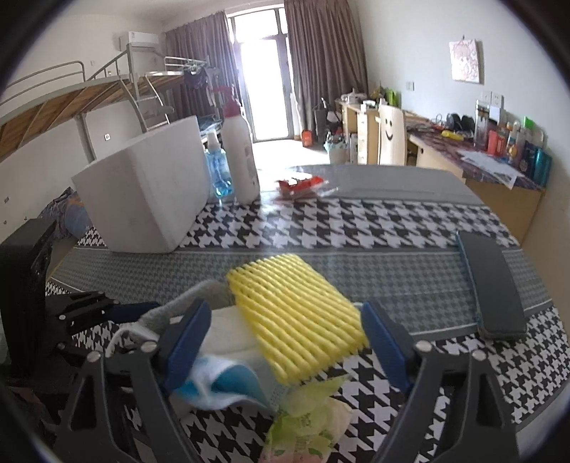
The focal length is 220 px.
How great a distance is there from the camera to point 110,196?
0.751 ft

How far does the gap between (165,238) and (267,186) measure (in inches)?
8.24

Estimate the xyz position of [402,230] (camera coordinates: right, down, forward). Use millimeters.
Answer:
(158, -16, 267)

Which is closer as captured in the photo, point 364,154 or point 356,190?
point 356,190

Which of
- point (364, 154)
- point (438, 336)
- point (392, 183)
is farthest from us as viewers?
point (364, 154)

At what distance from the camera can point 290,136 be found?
3429mm

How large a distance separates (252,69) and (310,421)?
3967 mm

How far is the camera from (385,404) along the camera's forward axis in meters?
0.117

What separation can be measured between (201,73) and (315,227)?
9.651 feet

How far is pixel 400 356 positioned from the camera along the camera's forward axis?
65mm

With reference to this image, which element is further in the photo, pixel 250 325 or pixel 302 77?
pixel 302 77

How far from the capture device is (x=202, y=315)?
100 millimetres

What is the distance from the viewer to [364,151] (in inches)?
63.71

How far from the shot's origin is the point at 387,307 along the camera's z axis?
185 mm

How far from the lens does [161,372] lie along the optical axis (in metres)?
0.060

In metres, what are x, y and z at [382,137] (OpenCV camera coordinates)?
(0.554, -0.601, 1.056)

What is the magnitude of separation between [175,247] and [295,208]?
190 millimetres

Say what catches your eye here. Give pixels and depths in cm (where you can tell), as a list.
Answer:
- blue mask [228,385]
- curtains [320,64]: 247.4 cm
